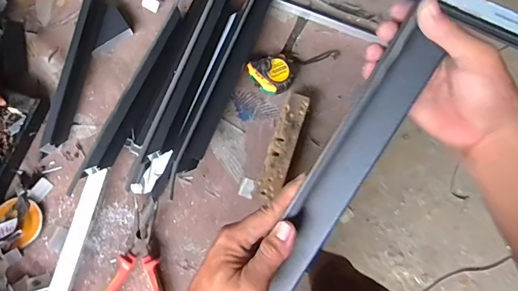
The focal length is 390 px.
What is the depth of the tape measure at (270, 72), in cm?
72.3
